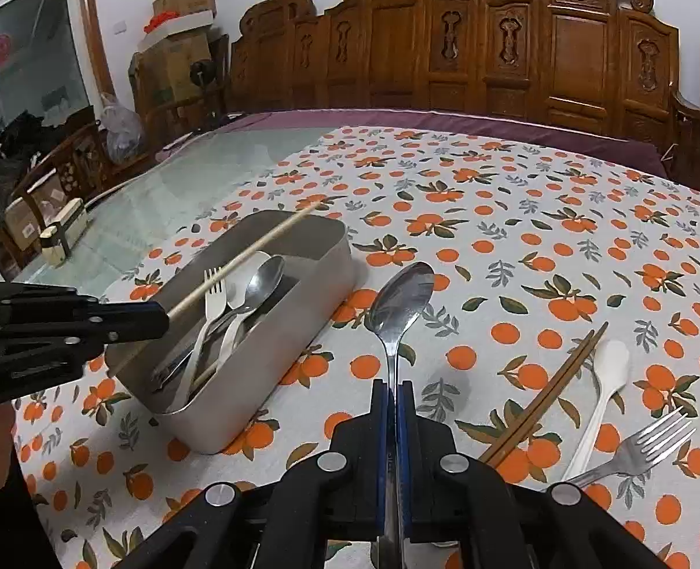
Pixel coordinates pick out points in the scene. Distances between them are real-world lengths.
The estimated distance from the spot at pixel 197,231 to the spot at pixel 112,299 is 0.15 m.
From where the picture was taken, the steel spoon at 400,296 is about 0.15 m away.
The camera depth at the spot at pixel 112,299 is 0.38 m.
